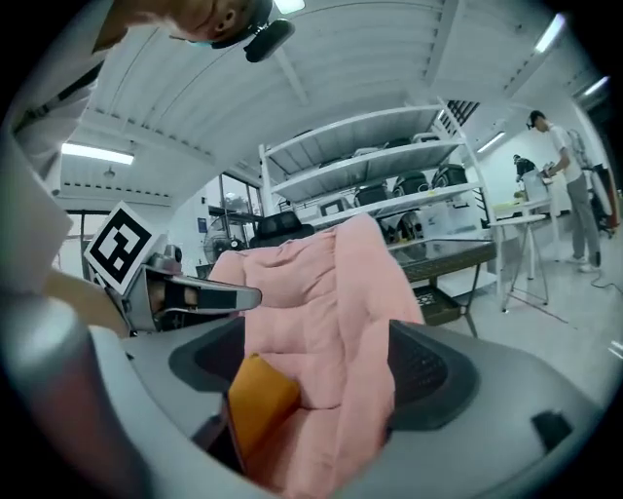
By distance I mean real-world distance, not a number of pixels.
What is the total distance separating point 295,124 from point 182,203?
3.407 meters

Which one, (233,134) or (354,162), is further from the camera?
(233,134)

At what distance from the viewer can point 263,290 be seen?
18.91 inches

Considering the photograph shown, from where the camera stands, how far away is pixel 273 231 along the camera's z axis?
1163 mm

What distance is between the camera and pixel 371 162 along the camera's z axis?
1.155 m

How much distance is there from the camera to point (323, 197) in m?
1.824

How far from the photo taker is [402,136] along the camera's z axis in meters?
1.365

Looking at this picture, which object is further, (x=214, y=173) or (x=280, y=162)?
(x=214, y=173)

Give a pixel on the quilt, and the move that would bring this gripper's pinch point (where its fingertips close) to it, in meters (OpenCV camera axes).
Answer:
[320, 291], offset (0.027, 0.071, 0.316)

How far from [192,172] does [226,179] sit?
11.464 ft

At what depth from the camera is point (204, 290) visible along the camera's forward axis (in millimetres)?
128

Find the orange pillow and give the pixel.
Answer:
(258, 398)

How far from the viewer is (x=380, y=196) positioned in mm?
1199

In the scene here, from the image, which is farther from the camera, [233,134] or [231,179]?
[231,179]

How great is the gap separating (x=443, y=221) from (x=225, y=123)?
314.4 centimetres

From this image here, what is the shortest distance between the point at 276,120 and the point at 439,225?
8.755ft

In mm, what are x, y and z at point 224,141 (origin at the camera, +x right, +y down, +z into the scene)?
(-1572, -1896, 2001)

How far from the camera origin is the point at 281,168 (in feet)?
5.571

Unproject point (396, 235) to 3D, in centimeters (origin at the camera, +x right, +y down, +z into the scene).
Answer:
(142.0, -24.5, 231.7)
